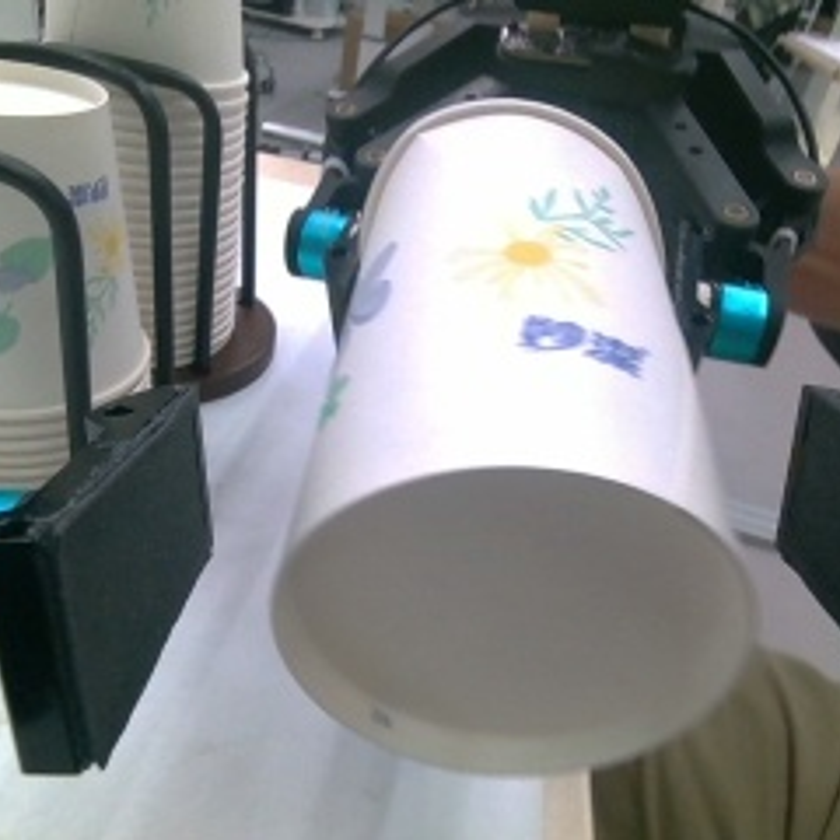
Operator: will need to grip the paper cup seen at [512, 593], how wide is it
Use inches. Leave out the unit.
Robot: 1.9
Operator: Can you tell how far the paper cup seen at [512, 593] is from the camera in inches? Leave out the unit.
Robot: 3.3
